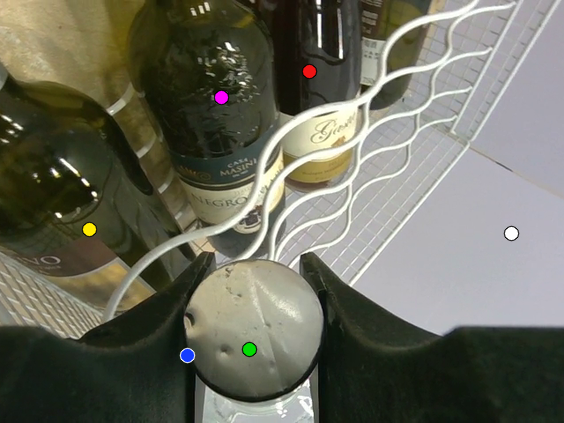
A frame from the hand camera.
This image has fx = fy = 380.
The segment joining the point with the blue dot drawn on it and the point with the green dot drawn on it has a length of 0.6 inches.
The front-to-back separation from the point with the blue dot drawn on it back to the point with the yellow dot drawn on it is 2.7 inches.
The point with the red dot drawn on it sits 9.8 inches from the camera.
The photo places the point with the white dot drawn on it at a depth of 22.5 inches.
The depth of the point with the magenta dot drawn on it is 7.1 inches.
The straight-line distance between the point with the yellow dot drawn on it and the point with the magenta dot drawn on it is 3.3 inches.
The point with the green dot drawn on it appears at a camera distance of 3.4 inches.
